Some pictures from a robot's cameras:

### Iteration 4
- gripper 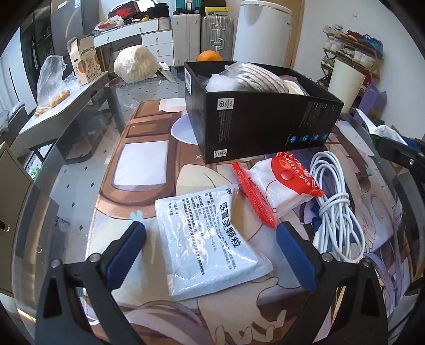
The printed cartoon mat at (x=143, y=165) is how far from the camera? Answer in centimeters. 15.7 cm.
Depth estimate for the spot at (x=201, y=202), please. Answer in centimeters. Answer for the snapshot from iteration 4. 12.2 cm.

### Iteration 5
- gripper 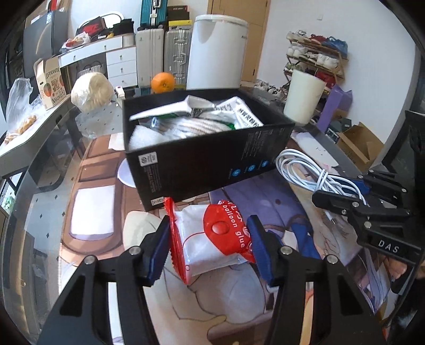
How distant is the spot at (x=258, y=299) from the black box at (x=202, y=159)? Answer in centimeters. 13.0 cm.
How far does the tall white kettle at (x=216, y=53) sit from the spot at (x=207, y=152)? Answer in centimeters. 29.6 cm.
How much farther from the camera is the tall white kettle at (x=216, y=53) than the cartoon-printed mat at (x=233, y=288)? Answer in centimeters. 17.7 cm.
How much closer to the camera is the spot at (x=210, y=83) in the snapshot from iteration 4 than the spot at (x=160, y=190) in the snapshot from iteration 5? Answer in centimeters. 2.7 cm.
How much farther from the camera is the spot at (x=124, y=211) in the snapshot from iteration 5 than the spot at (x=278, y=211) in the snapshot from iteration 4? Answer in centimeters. 3.2 cm.

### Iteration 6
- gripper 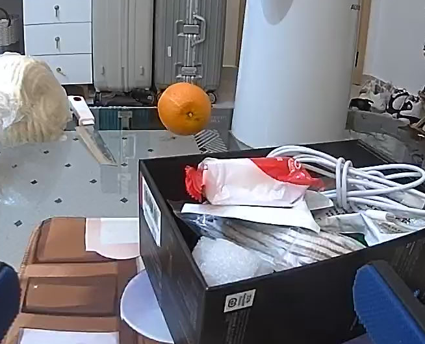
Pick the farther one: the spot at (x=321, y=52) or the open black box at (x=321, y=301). The spot at (x=321, y=52).
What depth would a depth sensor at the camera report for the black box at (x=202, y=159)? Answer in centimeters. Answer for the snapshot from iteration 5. 13.5 cm.
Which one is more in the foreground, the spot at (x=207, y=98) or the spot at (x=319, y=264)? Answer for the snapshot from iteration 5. The spot at (x=319, y=264).
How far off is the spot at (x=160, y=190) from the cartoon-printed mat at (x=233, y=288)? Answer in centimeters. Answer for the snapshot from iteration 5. 10.5 cm.
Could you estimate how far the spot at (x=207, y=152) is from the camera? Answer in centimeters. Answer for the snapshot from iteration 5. 13.3 cm.
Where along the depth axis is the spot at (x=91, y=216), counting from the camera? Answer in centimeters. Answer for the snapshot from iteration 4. 11.7 cm.
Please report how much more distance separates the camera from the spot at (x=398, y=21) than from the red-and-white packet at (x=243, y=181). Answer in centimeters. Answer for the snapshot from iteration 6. 199.4 cm.
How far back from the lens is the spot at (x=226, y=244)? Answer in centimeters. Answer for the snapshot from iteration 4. 10.2 cm.
